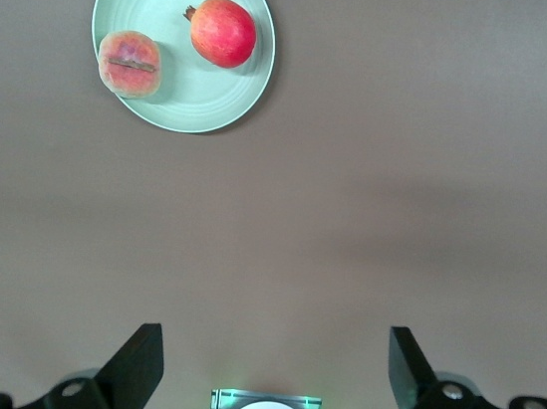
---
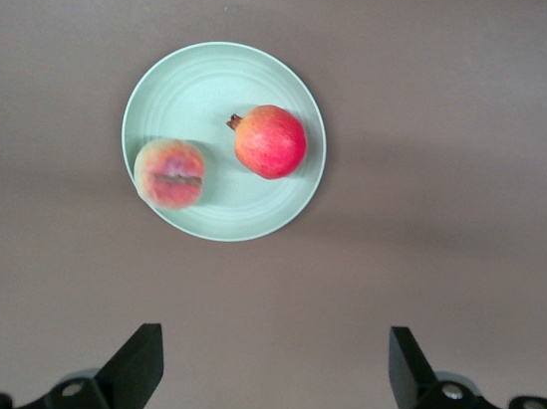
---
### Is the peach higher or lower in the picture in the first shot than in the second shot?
higher

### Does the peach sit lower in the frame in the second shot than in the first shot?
yes

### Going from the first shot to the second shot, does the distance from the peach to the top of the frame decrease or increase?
increase

